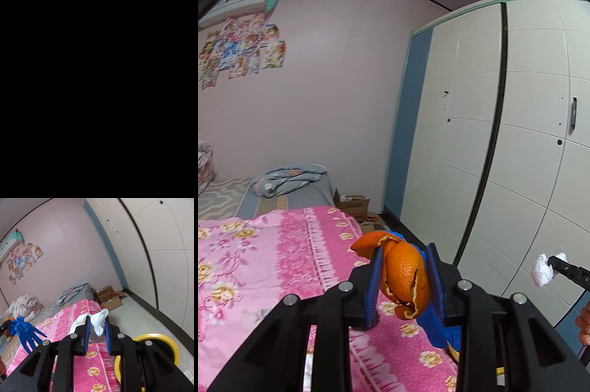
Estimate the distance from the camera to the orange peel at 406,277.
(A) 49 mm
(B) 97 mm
(B) 97 mm

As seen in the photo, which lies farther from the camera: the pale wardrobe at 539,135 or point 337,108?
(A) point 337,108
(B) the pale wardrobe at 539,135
(A) point 337,108

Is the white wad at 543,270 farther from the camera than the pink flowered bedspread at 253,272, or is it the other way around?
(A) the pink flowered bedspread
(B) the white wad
(A) the pink flowered bedspread

